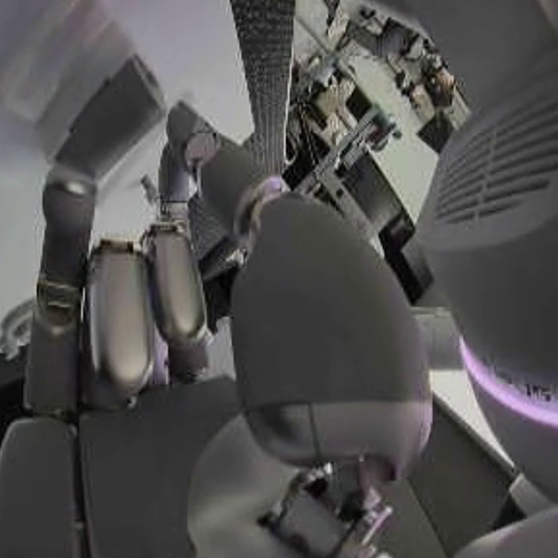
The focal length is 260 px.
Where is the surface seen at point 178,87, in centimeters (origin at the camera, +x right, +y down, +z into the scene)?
(-6.6, -10.7, 15.1)

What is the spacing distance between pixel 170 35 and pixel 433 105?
328.7 centimetres

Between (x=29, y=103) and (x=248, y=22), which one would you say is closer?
(x=29, y=103)

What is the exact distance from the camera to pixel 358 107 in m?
1.423

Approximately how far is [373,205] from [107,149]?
145.9 centimetres

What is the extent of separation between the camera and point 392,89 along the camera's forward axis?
262.1 cm

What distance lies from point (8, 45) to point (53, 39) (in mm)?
20

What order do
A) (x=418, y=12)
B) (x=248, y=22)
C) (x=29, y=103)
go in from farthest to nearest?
(x=418, y=12)
(x=248, y=22)
(x=29, y=103)

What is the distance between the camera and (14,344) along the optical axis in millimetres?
181

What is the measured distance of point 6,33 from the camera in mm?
41

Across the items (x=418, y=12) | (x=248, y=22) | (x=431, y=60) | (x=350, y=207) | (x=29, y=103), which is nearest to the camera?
(x=29, y=103)

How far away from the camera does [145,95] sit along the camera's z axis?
9.8 cm

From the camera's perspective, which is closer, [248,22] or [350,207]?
[248,22]

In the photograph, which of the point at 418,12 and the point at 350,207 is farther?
the point at 350,207

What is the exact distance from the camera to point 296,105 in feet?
4.133

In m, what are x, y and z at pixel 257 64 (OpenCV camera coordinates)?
(-0.013, -0.162, 0.213)

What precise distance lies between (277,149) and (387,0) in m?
0.307

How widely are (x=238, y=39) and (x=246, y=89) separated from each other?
66mm

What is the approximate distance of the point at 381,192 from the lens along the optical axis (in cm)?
142.3

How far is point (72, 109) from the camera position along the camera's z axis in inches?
3.65

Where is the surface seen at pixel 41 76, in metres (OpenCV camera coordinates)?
(-0.102, -0.071, 0.066)

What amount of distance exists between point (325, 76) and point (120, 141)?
145.1 centimetres

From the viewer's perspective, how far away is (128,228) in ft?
0.788
